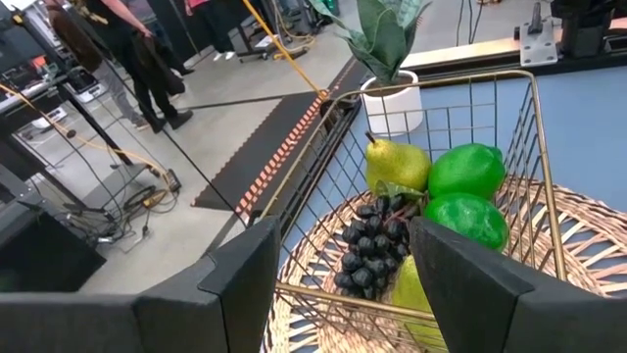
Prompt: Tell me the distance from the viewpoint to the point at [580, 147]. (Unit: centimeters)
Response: 38.2 centimeters

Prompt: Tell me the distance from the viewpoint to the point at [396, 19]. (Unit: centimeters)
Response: 40.8 centimeters

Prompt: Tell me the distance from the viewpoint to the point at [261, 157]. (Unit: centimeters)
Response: 230.0 centimeters

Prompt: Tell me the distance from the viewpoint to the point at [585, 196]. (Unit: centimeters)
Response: 32.6 centimeters

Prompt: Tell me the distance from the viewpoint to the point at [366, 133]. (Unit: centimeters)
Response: 35.4 centimeters

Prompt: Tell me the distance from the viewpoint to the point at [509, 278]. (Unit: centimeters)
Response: 6.3 centimeters

